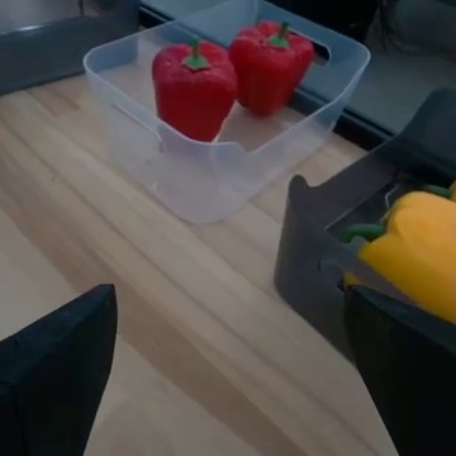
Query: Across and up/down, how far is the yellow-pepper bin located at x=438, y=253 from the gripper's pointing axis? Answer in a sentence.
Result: To center the yellow-pepper bin located at x=438, y=253 on the tool axis, the gripper moves 111 millimetres right and 28 millimetres down.
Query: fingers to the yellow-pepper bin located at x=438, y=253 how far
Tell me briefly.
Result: About 149 millimetres from the yellow-pepper bin located at x=438, y=253.
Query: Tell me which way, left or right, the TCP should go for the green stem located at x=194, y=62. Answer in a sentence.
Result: I'd say left.
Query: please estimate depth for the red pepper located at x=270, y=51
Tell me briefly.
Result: Depth: 334 millimetres.
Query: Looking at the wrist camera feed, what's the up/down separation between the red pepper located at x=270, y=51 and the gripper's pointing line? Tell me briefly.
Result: Target offset 75 millimetres up.
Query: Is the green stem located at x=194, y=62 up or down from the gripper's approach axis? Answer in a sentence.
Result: To aim directly at the green stem located at x=194, y=62, the end effector must shift, in its own frame, up.
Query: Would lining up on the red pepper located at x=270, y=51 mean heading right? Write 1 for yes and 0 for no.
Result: 1
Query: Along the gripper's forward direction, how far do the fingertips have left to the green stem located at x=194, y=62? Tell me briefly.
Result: Estimated 240 millimetres.
